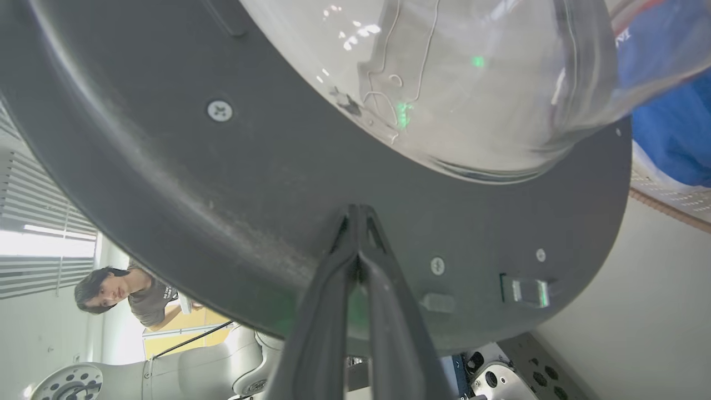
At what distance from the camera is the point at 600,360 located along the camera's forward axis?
455mm

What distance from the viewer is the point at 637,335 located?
1.375 feet

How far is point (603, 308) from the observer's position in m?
0.464

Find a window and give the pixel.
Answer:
[34, 223]

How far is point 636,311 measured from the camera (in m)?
0.425

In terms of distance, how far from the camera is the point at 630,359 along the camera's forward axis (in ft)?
1.376

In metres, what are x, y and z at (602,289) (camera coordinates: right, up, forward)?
(0.444, -0.168, 0.469)

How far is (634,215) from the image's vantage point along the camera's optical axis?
1.430 ft

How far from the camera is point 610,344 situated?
44.8 centimetres

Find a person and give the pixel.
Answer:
[120, 289]

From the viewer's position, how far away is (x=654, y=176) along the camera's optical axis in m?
0.358

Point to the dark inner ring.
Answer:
(223, 183)
